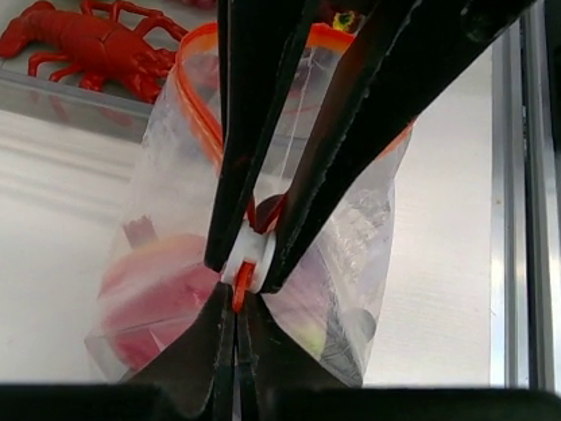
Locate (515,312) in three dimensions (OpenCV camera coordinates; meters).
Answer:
(0.179, 0.078, 0.409)

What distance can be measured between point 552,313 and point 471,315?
63 millimetres

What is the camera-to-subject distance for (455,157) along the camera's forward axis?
1.558 ft

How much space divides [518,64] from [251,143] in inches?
20.07

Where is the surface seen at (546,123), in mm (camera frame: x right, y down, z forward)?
(244, -79, 499)

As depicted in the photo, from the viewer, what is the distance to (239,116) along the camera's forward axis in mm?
104

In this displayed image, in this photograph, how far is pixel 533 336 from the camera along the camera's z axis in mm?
400

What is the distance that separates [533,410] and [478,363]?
385mm

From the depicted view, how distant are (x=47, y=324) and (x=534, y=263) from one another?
0.385 meters

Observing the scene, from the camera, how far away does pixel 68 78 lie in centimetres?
48.4

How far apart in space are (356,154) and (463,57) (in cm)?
2.6

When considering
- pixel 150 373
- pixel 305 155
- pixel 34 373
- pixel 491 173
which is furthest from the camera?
pixel 491 173

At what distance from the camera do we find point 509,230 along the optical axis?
0.445 meters

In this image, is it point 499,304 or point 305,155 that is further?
point 499,304

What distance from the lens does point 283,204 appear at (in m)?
0.123

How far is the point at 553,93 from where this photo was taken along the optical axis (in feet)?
1.669

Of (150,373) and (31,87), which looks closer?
(150,373)

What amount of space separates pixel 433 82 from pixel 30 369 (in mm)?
367

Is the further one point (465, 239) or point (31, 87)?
point (465, 239)

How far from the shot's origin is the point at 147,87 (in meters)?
0.458

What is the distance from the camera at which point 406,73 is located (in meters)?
0.094

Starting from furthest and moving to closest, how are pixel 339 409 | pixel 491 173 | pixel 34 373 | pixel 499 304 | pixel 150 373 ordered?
pixel 491 173
pixel 499 304
pixel 34 373
pixel 150 373
pixel 339 409

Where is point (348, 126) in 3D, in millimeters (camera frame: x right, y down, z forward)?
(13, -16, 101)
